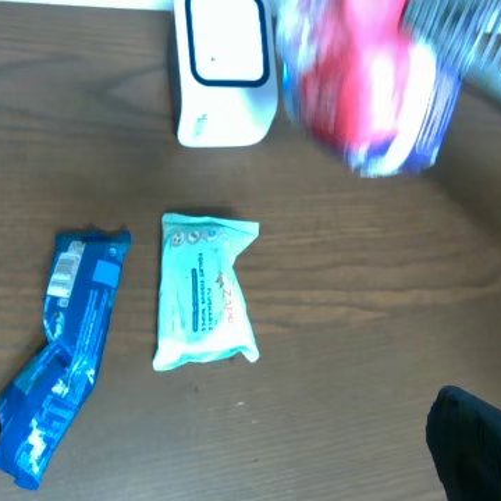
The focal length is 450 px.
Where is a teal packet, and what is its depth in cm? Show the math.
Pixel: (205, 333)
Endpoints: (205, 217), (205, 362)
Size in pixels = 362 − 217 = 145 px
True size ≈ 11.9 cm
Depth = focal length × true size ÷ size in pixels = 450 × 11.9 ÷ 145 = 36.9 cm
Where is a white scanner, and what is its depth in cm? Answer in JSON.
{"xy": [221, 54], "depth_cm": 38.6}
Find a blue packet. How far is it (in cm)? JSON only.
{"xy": [42, 401], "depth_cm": 30.5}
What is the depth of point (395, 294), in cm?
43.6
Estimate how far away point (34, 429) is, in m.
0.300
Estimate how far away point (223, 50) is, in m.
0.386
